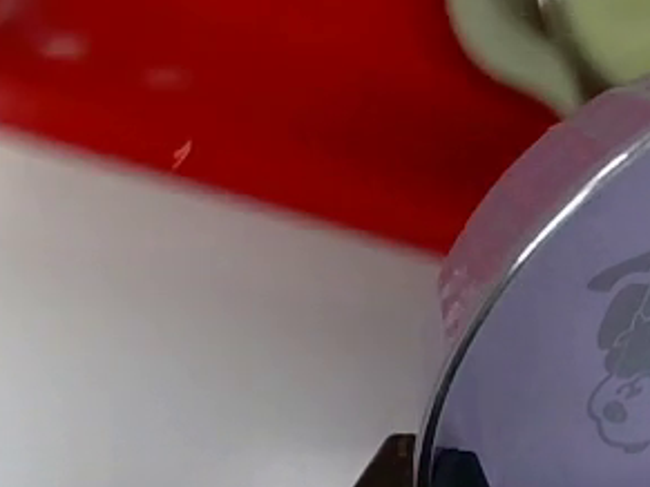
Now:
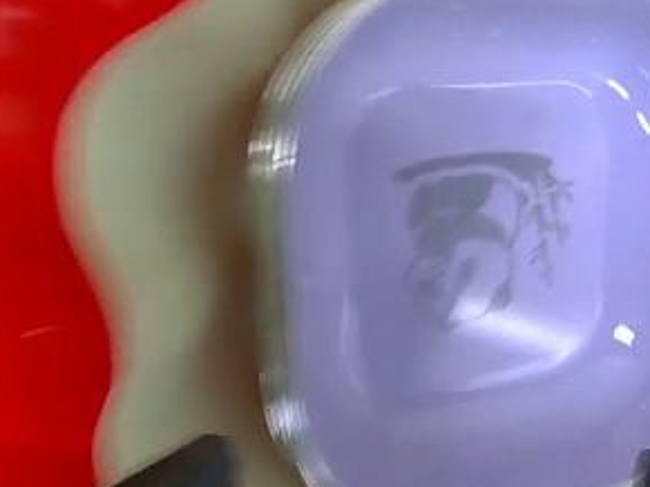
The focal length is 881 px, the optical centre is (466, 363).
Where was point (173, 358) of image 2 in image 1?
out of view
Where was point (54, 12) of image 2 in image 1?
out of view
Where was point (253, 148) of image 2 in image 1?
out of view
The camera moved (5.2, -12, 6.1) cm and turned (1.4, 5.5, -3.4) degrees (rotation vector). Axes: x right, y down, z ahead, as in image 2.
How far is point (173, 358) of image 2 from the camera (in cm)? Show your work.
Same point in image 1: out of view, so can't triangulate
Depth ≈ 18.9 cm
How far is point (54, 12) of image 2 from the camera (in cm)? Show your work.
Same point in image 1: out of view, so can't triangulate
Depth ≈ 21.3 cm
